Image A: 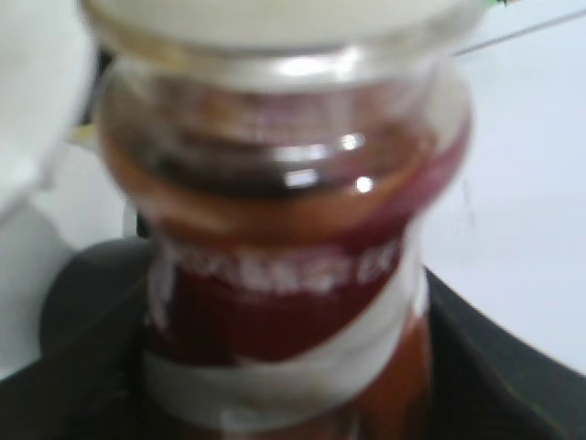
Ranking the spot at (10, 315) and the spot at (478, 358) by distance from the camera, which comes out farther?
spot at (10, 315)

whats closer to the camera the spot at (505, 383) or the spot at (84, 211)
spot at (505, 383)

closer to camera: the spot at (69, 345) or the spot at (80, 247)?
spot at (69, 345)

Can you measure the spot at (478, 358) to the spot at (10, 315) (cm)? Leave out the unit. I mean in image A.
20.1

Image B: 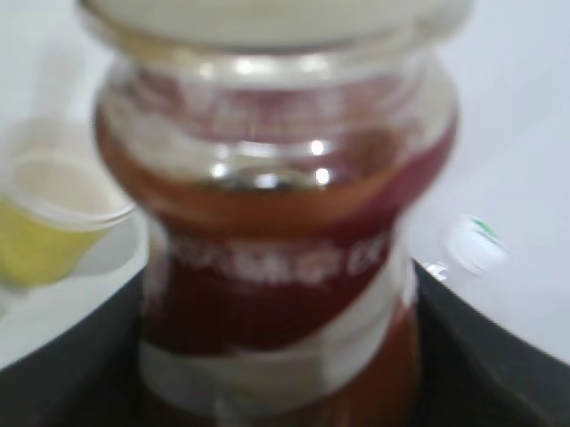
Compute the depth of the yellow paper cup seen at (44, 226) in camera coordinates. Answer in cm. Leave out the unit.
22.6

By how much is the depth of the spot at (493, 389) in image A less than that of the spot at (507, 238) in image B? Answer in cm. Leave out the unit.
28.6

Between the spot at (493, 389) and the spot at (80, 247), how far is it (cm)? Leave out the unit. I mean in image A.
21.8

